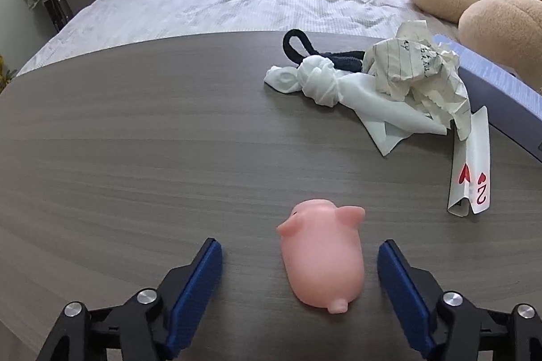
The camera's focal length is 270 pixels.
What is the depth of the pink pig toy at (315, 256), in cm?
10.5
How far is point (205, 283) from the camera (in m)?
0.093
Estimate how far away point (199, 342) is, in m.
0.098
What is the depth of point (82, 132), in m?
0.170
